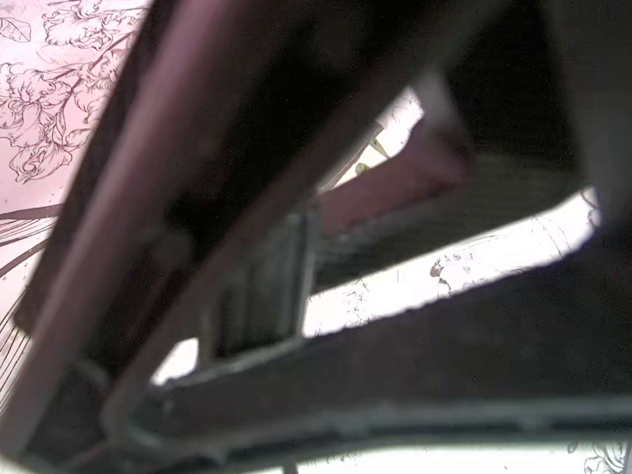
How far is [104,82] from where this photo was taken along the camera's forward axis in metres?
0.332

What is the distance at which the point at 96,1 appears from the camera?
374 millimetres

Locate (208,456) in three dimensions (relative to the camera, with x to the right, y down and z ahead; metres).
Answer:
(-0.012, 0.022, 0.039)

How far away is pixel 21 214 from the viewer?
0.823 feet

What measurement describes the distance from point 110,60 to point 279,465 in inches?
16.39

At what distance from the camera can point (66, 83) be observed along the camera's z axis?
315mm

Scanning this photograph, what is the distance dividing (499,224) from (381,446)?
0.134ft

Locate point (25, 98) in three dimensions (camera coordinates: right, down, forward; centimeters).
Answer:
(-26.4, -11.9, 29.3)

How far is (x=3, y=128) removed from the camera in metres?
0.274

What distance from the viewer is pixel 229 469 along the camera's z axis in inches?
1.55

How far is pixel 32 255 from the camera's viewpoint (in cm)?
24.3

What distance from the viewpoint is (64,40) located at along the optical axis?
33.7 cm

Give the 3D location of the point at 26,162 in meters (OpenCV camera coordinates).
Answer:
(-0.241, -0.058, 0.269)

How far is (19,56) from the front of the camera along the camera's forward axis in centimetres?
30.9
